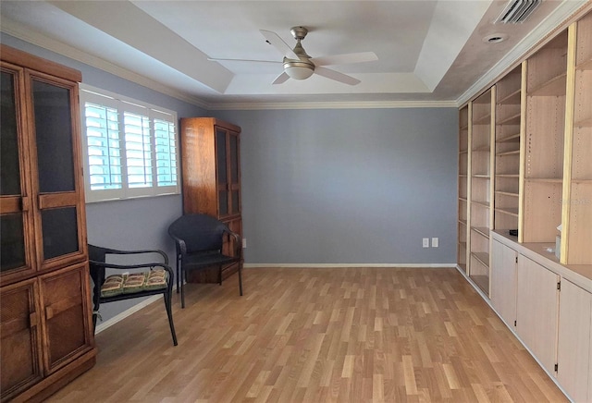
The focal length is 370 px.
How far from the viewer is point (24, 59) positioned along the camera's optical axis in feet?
6.40

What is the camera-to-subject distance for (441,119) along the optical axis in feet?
16.0

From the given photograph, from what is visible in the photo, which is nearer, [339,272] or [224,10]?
[224,10]

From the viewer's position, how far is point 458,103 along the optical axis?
475 cm

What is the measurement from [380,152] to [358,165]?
0.34 m

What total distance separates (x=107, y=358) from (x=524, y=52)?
3.68m

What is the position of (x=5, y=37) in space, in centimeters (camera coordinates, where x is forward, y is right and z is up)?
(225, -176, 99)

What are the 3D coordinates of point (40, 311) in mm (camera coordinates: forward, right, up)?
(2076, -1426, -616)

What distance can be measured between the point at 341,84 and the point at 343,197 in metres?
1.49

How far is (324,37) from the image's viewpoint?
3.12 m

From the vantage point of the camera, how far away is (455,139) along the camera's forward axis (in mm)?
4863

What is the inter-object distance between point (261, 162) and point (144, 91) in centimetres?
187

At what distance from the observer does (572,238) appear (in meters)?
2.12

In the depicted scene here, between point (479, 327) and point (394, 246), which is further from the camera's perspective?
point (394, 246)

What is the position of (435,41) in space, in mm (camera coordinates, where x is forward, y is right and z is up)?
(3100, 1159, 1336)

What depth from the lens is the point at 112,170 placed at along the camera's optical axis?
10.3ft

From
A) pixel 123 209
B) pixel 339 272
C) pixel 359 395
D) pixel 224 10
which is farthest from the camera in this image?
pixel 339 272

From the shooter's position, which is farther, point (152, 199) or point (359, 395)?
point (152, 199)

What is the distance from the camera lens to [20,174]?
198 cm

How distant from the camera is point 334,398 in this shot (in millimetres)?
2121

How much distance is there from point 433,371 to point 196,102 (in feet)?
12.9

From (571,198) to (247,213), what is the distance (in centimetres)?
382

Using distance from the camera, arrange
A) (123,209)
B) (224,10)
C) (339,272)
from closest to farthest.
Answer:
(224,10) < (123,209) < (339,272)
